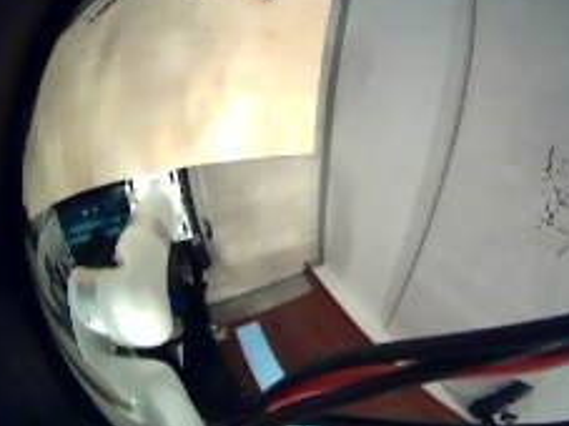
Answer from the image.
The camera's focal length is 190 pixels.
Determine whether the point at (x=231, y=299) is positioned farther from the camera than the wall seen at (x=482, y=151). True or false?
True
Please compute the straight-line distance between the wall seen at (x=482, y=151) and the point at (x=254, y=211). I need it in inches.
49.9
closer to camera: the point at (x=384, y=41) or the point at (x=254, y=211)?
point at (x=384, y=41)
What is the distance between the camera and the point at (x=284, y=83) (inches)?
13.6
